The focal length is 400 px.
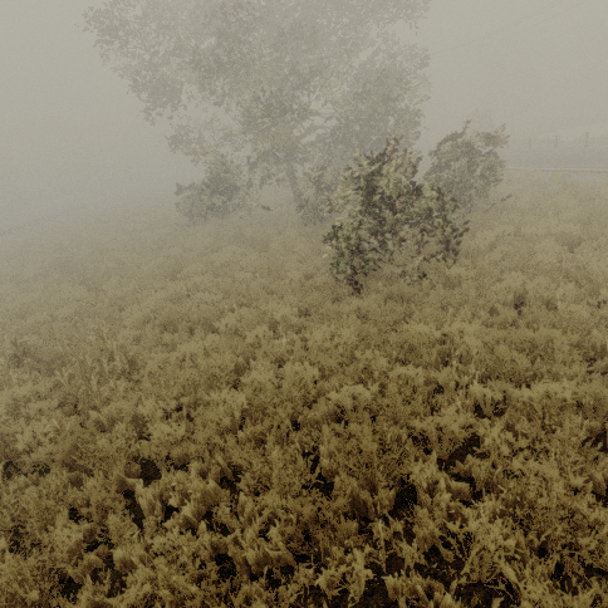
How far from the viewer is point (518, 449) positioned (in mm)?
4321

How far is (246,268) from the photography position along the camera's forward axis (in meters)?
13.0

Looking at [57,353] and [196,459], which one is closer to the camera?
[196,459]

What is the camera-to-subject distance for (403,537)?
395 centimetres

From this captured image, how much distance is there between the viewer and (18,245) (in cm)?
2892

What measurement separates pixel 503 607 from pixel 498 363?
3270 millimetres

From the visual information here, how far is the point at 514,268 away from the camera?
915 centimetres

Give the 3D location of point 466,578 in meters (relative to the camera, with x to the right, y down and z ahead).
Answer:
(1.39, 2.35, 3.52)

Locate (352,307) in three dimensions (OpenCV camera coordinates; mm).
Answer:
(955, 57, 8030)

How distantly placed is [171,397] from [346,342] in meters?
2.97

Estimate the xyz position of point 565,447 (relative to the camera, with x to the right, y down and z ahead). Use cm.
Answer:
(258, 142, 405)

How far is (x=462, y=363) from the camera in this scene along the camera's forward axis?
6399mm

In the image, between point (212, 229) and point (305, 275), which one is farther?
point (212, 229)

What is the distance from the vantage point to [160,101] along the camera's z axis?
20039 millimetres

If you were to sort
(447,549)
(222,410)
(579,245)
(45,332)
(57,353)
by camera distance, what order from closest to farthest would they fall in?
(447,549), (222,410), (57,353), (45,332), (579,245)

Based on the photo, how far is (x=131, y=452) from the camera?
18.7ft

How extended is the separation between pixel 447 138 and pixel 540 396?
11644 millimetres

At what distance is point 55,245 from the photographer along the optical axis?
24.4 meters

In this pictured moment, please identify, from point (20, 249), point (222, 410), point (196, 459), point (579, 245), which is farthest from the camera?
point (20, 249)

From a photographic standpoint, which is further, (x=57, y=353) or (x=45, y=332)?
(x=45, y=332)

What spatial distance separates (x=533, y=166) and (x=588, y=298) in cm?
1863

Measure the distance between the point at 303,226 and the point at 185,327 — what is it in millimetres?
7862
